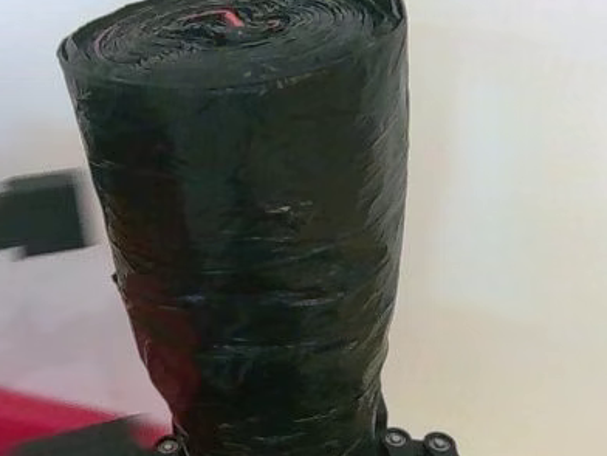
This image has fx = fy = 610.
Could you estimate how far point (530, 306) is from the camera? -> Point (530, 306) sits about 9.7 in away.
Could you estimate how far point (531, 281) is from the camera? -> Point (531, 281) sits about 9.5 in away.
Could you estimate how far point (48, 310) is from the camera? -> Point (48, 310) sits about 11.3 in away.
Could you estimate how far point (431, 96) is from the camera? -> Point (431, 96) sits about 8.4 in away.
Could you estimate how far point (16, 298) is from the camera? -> Point (16, 298) sits about 11.3 in away.
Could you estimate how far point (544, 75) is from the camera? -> Point (544, 75) sits about 8.1 in away.
